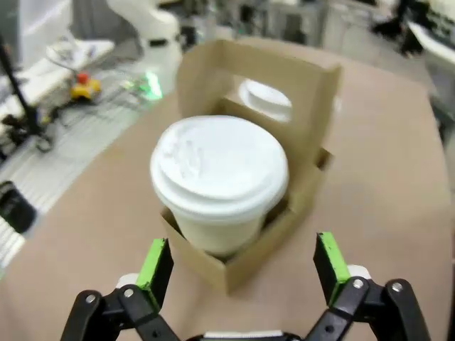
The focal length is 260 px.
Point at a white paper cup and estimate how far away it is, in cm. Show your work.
Pixel: (218, 167)
Endpoints: (158, 143), (267, 211)
Size in the image = √((267 - 158)² + (211 - 143)²) = 128 px
Physical size ≈ 8.1 cm
Distance from the camera = focal length × physical size / size in the image = 260 × 8.1 / 128 = 16.5 cm
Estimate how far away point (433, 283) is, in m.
0.249
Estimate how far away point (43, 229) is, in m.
0.315
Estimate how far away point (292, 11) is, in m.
1.658
